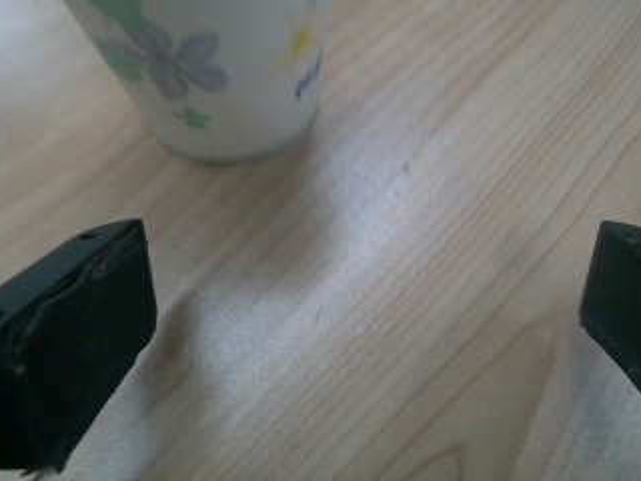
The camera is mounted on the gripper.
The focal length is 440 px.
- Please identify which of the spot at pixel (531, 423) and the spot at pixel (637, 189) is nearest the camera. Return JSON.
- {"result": "spot at pixel (531, 423)"}
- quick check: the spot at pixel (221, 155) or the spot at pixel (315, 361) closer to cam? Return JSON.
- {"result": "spot at pixel (315, 361)"}
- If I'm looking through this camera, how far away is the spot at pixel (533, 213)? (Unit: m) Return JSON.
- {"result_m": 0.12}
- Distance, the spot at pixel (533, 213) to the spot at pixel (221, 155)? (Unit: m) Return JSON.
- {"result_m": 0.09}
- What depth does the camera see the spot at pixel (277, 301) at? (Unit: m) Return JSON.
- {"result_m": 0.11}
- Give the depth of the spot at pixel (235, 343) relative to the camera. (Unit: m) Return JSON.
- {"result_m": 0.10}
